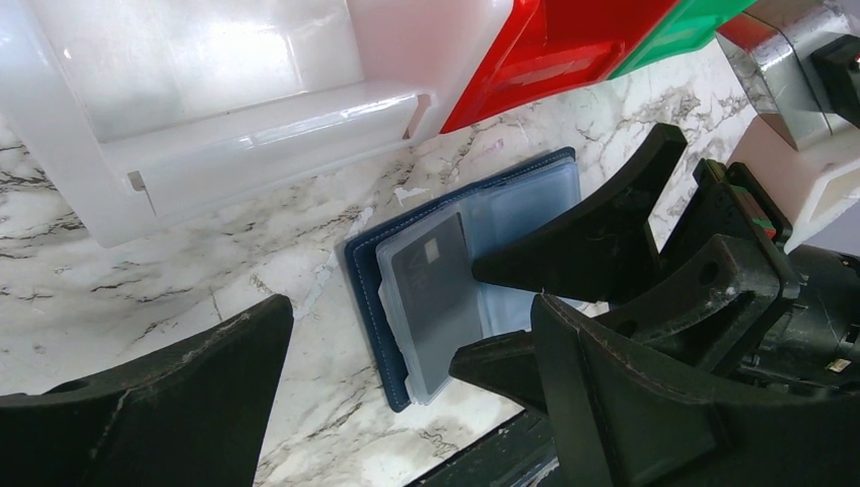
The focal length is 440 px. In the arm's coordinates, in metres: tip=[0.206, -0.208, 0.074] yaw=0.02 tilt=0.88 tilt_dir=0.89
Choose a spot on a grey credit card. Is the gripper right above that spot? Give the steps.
Grey credit card: at (431, 266)
Spot straight below the gripper: (329, 264)
Gap right in the picture: about 0.050 m
Gap up in the picture: about -0.007 m
Picture right, in the arm's axes = (cos(yaw), sin(yaw)) = (cos(0.02), sin(0.02)) = (1.000, 0.020)
Picture up, in the arm's axes = (-sin(yaw), cos(yaw)) = (-0.020, 1.000)
Move = gap right * picture right + gap up * picture up = 0.050 * (1.000, 0.020) + (-0.007) * (-0.020, 1.000) = (0.050, -0.006) m
New position = tip + move = (0.206, -0.208) + (0.050, -0.006) = (0.256, -0.214) m
Distance to move = sqrt(0.050^2 + (-0.006)^2) = 0.050 m
Lined up (within 0.02 m)? 0.050 >= 0.02, so no
